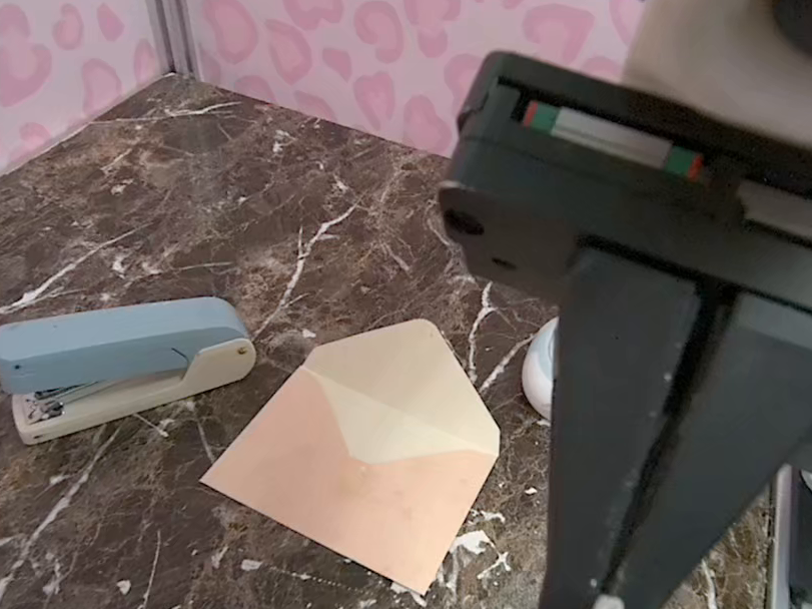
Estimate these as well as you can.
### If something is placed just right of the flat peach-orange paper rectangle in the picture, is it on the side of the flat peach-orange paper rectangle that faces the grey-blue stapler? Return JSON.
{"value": "no"}

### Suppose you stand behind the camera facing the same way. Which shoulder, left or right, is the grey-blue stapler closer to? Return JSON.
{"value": "left"}

